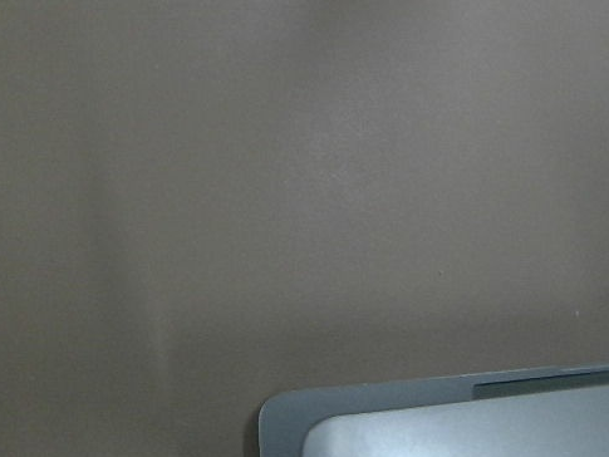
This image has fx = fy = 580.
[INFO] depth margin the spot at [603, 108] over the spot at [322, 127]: 5.6 centimetres
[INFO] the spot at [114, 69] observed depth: 22.9 centimetres
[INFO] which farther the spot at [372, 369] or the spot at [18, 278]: the spot at [372, 369]
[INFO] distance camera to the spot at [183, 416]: 20.5 centimetres
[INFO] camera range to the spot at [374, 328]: 23.6 centimetres
